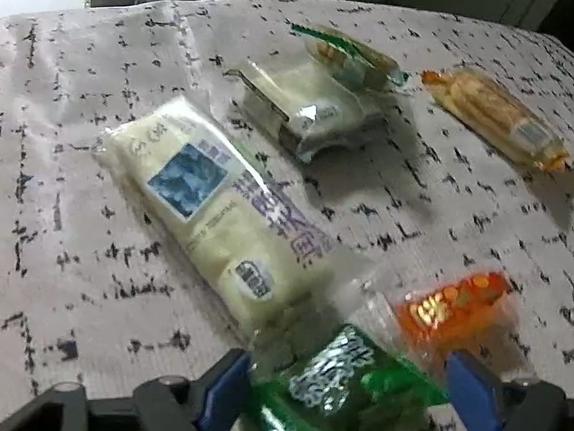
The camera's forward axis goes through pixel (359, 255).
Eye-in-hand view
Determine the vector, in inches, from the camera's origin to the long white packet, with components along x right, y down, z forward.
(-1.3, 0.0, 6.3)
